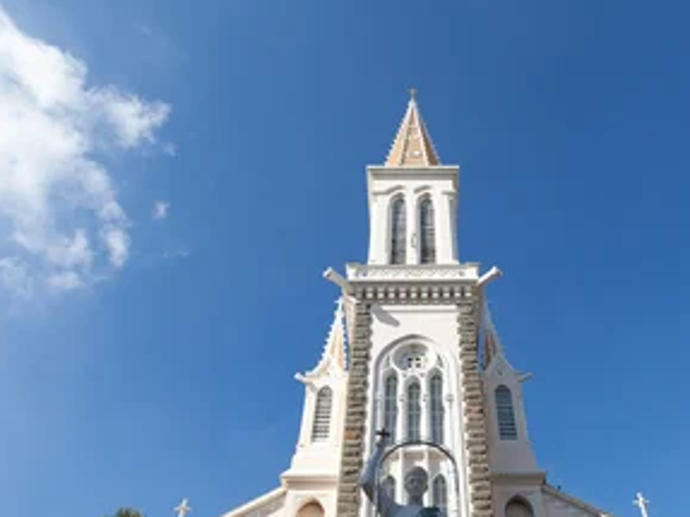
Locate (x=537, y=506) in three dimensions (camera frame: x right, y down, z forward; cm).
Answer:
(462, 589, 1405)

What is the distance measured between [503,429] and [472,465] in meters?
2.90

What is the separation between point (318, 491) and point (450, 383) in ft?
13.6

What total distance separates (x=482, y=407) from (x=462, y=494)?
7.84 feet

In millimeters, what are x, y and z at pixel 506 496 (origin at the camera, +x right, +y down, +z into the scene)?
(3977, 5811, 14540)

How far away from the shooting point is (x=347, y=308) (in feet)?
59.1

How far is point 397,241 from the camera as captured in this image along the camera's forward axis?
65.1ft

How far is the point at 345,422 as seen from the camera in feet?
49.4

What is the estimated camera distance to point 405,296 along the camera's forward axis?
17.5 metres

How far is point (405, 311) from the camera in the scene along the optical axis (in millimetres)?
17394

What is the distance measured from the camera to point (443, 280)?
17440 millimetres

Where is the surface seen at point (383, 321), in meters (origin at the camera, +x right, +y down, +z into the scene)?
(1.16, 1.75, 17.18)

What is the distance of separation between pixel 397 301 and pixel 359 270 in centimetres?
144

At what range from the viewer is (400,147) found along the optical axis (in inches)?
940

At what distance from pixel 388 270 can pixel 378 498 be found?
11.6m

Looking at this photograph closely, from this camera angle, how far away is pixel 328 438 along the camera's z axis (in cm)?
1663

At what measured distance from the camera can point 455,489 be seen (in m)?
13.4

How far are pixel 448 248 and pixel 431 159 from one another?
517 centimetres
